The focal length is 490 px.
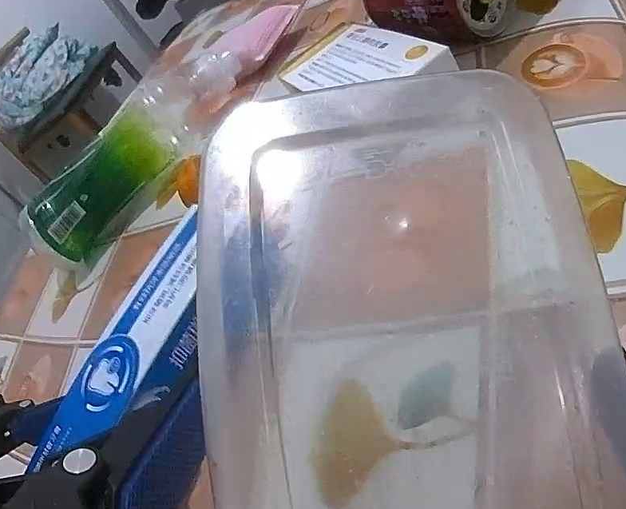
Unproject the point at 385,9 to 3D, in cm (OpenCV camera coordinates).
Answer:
(4.4, -16.6, 30.3)

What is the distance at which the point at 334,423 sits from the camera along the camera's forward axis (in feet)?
0.296

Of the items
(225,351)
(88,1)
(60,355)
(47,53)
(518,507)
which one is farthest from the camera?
(88,1)

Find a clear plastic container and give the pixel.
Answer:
(413, 260)

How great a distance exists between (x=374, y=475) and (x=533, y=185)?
67 mm

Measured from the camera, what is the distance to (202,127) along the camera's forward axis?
0.427 metres

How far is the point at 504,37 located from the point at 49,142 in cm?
151.9

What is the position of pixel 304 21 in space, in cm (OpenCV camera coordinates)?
(-1.6, -23.5, 46.6)

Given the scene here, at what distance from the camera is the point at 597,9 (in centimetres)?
25.0

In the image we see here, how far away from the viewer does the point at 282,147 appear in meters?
0.113

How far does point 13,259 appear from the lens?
1762 millimetres

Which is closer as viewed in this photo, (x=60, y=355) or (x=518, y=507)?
(x=518, y=507)

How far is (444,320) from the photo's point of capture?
9.1cm

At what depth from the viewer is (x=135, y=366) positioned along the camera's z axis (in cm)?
20.1

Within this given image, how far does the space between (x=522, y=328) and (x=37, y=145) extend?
1660 millimetres

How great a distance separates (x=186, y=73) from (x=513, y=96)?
52.9 centimetres

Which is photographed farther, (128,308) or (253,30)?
(253,30)

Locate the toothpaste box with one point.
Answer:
(133, 332)

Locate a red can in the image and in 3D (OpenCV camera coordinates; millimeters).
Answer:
(445,0), at (74, -152, 258)

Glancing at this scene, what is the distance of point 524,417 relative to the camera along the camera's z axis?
8.1 cm
